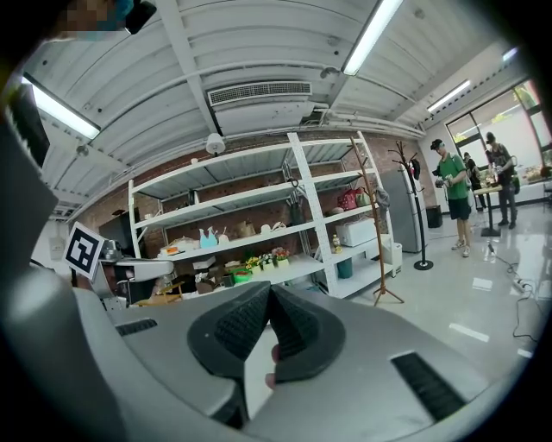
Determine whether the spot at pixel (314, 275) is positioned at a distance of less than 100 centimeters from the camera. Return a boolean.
false
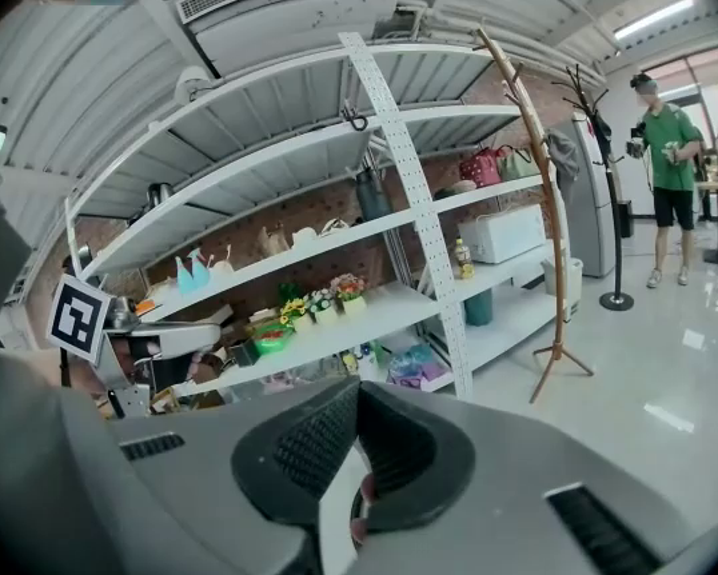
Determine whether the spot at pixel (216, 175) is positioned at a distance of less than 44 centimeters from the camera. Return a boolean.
false
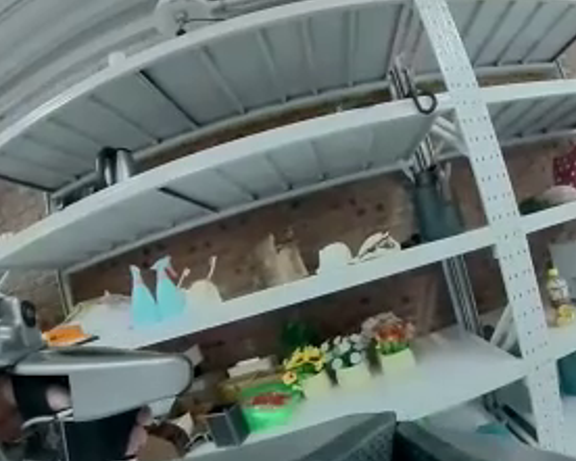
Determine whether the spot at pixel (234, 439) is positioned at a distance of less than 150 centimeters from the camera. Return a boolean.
true
